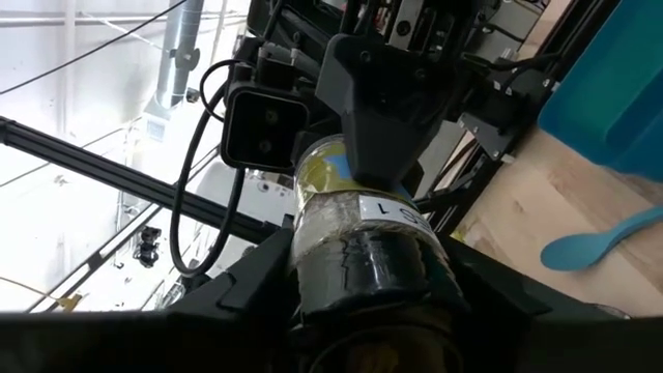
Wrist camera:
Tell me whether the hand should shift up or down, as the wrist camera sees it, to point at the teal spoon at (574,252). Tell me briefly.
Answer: The gripper should go down.
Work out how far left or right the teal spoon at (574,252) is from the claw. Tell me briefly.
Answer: For the teal spoon at (574,252): 0.211 m to the right.
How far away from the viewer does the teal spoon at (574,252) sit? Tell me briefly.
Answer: It's 0.306 m away.
